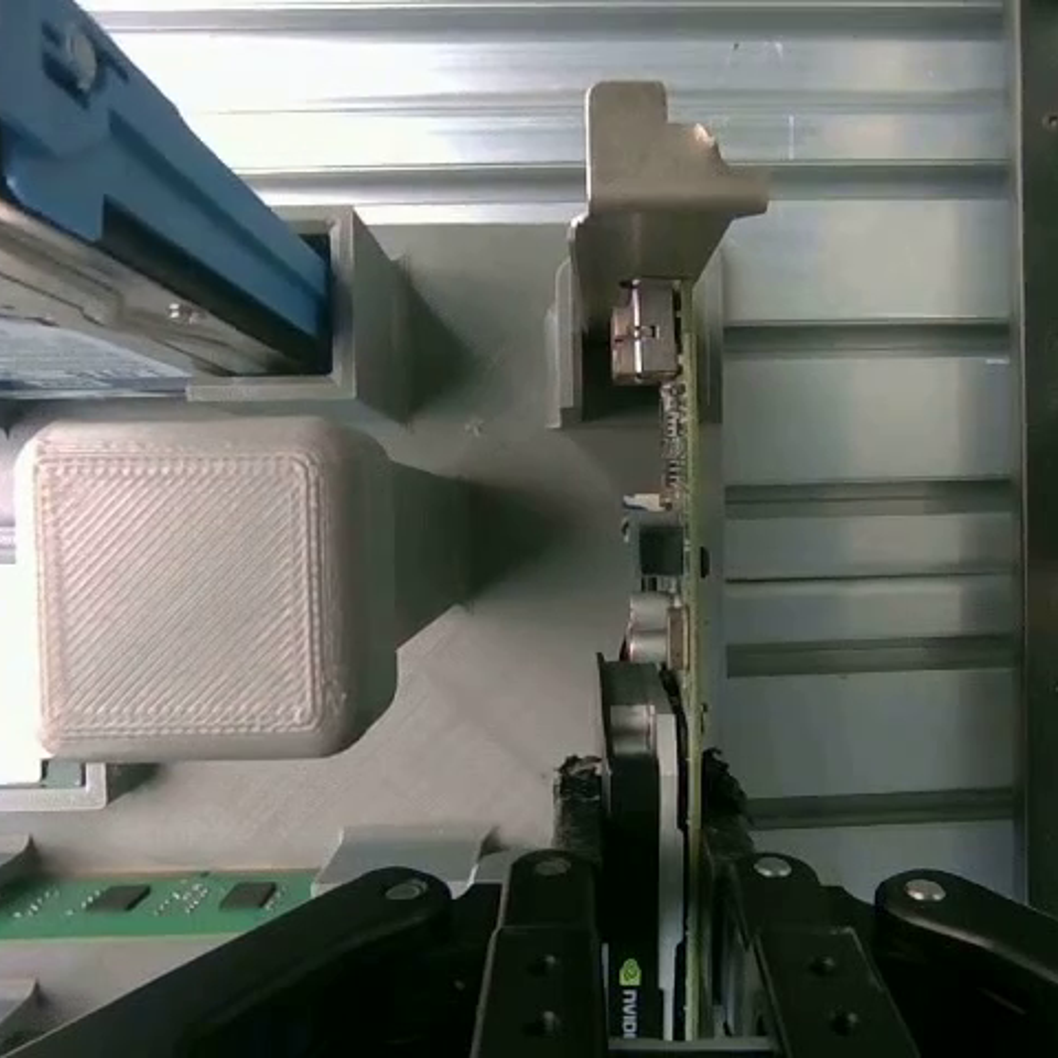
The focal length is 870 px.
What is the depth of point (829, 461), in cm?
21.7
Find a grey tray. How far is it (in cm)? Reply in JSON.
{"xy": [494, 730], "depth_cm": 21.0}
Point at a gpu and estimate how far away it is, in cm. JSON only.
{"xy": [675, 532], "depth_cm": 14.4}
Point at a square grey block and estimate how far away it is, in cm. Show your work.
Pixel: (188, 585)
Edge pixels: (204, 420), (211, 760)
Size in pixels = √((211 − 204)² + (760 − 420)²) = 340 px
Physical size ≈ 2.8 cm
Distance = focal length × physical size / size in pixels = 870 × 2.8 / 340 = 7.2 cm
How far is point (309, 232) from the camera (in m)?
0.168
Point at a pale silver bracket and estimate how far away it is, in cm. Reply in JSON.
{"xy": [640, 155], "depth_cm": 11.2}
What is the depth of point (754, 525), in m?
0.217
